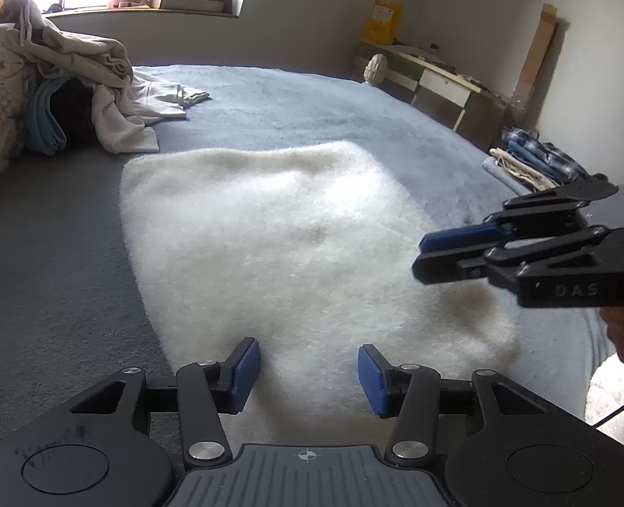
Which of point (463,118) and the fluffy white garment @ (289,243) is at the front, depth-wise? The fluffy white garment @ (289,243)
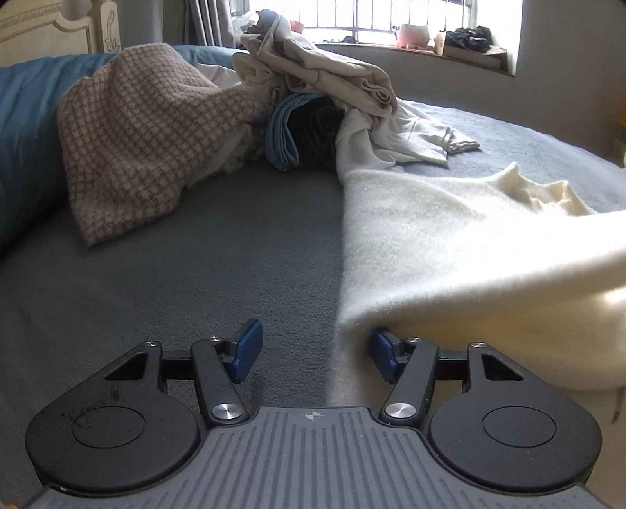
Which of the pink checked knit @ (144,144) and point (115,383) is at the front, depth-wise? Point (115,383)
